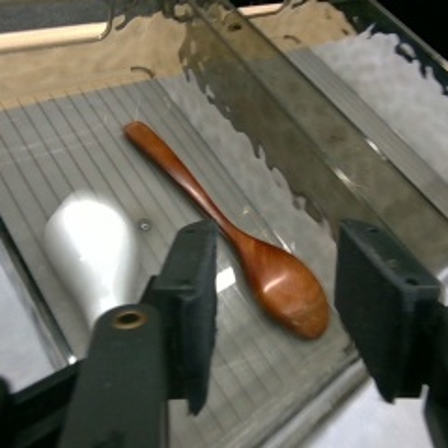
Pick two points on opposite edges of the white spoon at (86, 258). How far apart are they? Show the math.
Physical size: about 4.5 cm
Opposite edges: (59, 274), (135, 230)
Size in the image = sqrt((135 - 59)^2 + (274 - 230)^2) = 88 px
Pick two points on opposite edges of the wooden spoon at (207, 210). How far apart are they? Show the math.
Physical size: about 18.2 cm
Opposite edges: (124, 127), (326, 329)
Size in the image = sqrt((326 - 124)^2 + (329 - 127)^2) = 286 px
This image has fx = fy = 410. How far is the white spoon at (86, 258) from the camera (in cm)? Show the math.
Distance = focal length * physical size / size in the image = 410 * 4.5 / 88 = 21.0 cm
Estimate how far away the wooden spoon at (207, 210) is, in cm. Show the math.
Distance = focal length * physical size / size in the image = 410 * 18.2 / 286 = 26.1 cm
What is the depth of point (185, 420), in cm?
19.3
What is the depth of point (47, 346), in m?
0.19
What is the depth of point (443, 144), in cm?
35.1
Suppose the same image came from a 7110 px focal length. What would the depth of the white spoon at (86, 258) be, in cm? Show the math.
Distance = focal length * physical size / size in the image = 7110 * 4.5 / 88 = 363.6 cm
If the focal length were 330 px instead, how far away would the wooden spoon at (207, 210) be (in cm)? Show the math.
Distance = focal length * physical size / size in the image = 330 * 18.2 / 286 = 21.0 cm
